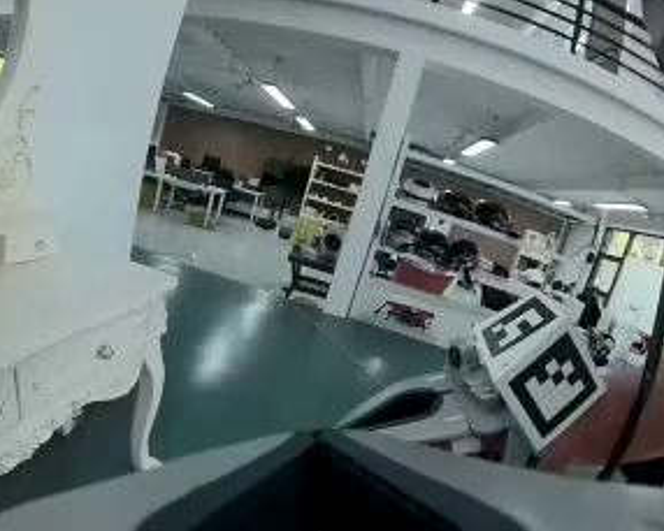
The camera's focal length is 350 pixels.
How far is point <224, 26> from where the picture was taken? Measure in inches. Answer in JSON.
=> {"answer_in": 127.4}
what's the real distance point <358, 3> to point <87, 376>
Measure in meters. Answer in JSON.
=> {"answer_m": 3.365}
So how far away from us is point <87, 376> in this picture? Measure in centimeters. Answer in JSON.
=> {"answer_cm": 59.5}
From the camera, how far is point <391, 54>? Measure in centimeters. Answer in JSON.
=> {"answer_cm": 289.5}
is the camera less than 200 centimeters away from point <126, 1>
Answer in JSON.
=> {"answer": true}
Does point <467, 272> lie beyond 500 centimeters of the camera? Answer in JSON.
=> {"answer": false}
